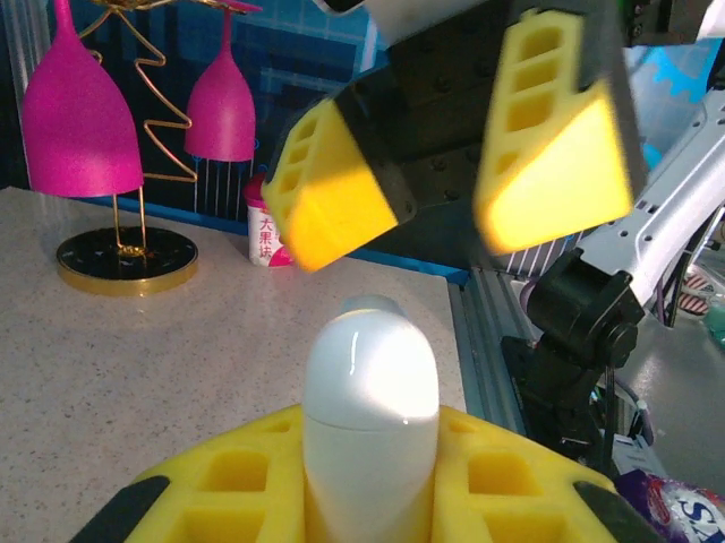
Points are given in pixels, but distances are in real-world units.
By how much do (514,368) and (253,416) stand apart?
28.5 cm

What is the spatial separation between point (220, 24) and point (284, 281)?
15.08 inches

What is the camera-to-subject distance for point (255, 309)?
50.9cm

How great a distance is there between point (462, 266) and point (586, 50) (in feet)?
2.130

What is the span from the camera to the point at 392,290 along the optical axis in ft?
2.008

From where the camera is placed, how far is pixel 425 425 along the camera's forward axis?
0.204 ft

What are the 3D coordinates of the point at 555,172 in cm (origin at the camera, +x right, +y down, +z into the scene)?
(4.2, -2.1, 9.6)

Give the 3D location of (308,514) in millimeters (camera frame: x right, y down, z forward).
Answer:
(-8, 35, 63)

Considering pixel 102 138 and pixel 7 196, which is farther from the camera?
pixel 7 196

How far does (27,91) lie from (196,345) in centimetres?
24.9

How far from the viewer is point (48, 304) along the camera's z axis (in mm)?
447

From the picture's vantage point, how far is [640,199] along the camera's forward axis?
381 millimetres

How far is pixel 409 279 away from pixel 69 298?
1.391 ft

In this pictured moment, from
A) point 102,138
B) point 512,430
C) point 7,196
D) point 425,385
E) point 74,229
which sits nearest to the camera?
point 425,385

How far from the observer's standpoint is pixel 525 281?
28.30 inches

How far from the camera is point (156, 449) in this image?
1.052 feet

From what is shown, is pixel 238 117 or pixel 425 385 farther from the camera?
pixel 238 117

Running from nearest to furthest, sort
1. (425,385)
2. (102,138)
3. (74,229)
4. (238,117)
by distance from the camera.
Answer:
(425,385) < (102,138) < (238,117) < (74,229)

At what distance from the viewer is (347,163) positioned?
0.163m

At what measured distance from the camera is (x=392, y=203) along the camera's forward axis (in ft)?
0.607

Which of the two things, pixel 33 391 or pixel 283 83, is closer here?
pixel 33 391

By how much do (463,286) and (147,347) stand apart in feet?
1.555

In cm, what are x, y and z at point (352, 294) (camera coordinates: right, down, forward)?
(-1.2, 3.1, 57.9)
